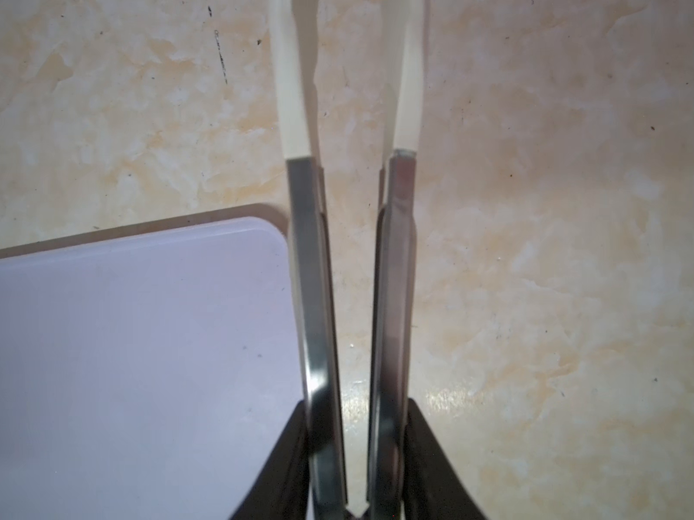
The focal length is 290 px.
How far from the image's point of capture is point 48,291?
280 millimetres

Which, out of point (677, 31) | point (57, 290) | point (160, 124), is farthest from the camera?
point (57, 290)

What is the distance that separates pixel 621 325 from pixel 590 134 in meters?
0.126

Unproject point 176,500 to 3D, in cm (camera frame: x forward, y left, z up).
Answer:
(27.1, 15.5, -20.5)

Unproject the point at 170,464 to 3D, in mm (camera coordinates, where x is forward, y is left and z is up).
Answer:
(269, 160, -173)

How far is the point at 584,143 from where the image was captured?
7.78 inches

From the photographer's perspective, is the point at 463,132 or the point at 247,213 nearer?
the point at 463,132

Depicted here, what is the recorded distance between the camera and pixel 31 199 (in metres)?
0.281

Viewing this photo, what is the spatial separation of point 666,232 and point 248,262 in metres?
0.301

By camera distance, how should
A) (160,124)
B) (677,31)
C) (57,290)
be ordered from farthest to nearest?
(57,290) > (160,124) > (677,31)

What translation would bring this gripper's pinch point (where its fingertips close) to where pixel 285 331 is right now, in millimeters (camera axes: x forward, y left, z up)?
(147, 50, -6)

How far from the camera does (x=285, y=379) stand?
0.802ft

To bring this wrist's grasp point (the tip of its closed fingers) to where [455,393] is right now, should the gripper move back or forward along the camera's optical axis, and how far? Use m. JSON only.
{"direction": "forward", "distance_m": 0.129}

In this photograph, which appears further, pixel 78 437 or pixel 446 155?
pixel 78 437

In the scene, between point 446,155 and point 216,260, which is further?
point 216,260

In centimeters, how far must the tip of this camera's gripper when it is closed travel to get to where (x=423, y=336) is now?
14.3

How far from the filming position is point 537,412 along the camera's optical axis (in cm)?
21.5

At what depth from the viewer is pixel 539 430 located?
0.706ft

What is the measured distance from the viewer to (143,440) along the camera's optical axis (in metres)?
0.273

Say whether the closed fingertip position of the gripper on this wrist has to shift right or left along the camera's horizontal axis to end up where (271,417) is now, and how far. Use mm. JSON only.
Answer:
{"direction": "left", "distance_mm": 63}

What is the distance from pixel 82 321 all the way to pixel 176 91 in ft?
0.709

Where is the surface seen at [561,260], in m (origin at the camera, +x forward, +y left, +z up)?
(0.205, -0.153, 0.000)

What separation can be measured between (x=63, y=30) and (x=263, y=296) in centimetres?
29.1

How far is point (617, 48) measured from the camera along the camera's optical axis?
190 mm

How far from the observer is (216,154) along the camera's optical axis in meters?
0.245

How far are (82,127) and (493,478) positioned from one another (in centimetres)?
44.6

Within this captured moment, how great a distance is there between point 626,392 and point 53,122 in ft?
1.696
